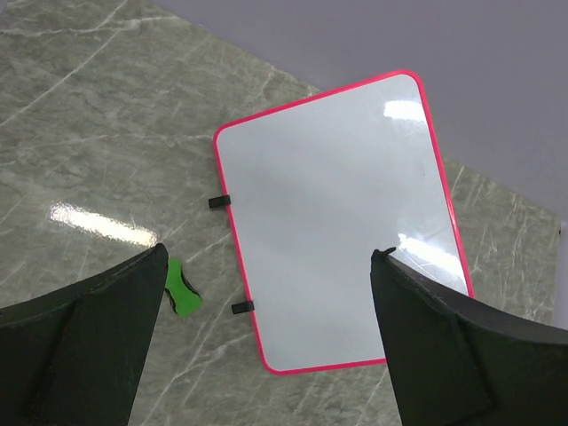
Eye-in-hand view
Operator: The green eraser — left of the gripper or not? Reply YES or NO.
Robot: YES.
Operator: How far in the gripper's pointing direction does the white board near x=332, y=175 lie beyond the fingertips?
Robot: 9.5 in.
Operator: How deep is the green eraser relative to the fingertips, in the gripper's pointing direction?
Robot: 4.6 in.
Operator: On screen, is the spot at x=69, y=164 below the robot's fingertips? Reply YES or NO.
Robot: NO.
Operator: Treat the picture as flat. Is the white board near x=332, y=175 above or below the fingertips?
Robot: Above.
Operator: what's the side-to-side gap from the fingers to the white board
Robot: Right by 2.6 in.
